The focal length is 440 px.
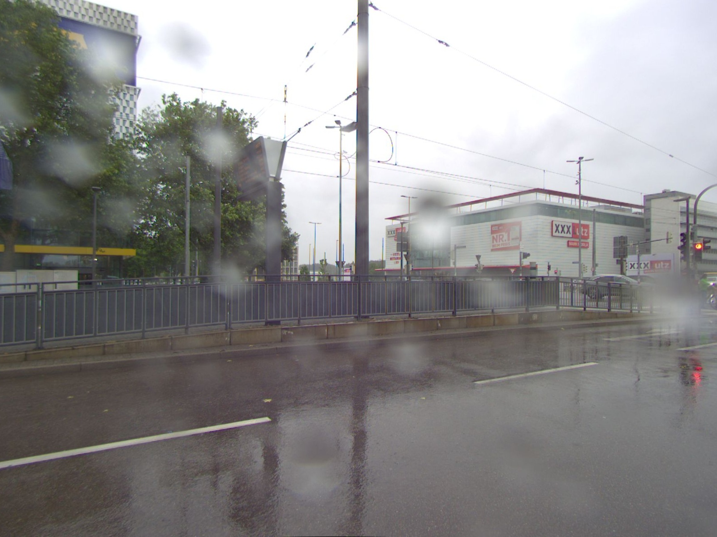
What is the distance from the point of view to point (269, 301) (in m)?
8.35

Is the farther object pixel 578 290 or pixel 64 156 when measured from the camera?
pixel 64 156

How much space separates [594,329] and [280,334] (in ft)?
36.0

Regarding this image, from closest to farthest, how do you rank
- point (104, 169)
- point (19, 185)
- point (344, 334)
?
point (344, 334)
point (104, 169)
point (19, 185)

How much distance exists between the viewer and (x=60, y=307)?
6.45 m

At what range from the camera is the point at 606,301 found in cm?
1511

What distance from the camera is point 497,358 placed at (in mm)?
11922

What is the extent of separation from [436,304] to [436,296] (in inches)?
7.8

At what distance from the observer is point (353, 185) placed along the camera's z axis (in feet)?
33.1

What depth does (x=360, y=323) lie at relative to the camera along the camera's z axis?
9.36 meters

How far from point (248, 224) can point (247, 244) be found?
269cm

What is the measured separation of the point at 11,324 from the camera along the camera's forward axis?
6068mm

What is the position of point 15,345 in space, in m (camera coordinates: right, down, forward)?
(-5.05, 1.09, 6.23)

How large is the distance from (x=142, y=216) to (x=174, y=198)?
2.85m

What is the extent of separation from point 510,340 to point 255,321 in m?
7.08

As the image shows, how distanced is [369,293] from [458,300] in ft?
9.22

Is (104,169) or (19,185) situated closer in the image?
(104,169)

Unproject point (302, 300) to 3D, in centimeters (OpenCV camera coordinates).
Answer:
(-111, 60, 867)

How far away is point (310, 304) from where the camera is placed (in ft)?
29.1

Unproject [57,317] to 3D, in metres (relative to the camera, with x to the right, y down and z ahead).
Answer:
(-4.56, 0.72, 6.44)

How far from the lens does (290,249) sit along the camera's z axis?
6101 centimetres

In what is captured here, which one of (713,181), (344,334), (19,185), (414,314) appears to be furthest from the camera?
(19,185)
